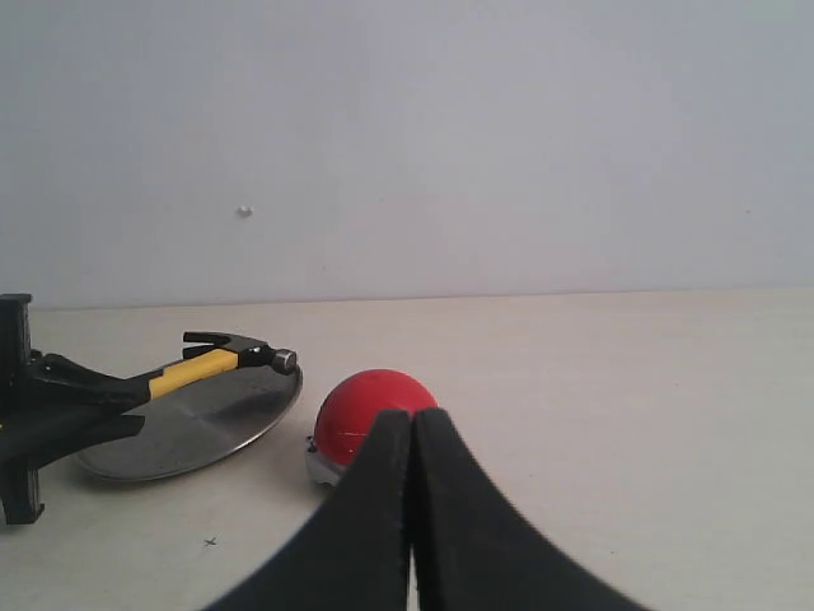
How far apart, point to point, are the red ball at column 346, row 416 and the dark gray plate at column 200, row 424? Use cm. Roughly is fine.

22

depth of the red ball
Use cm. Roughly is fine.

43

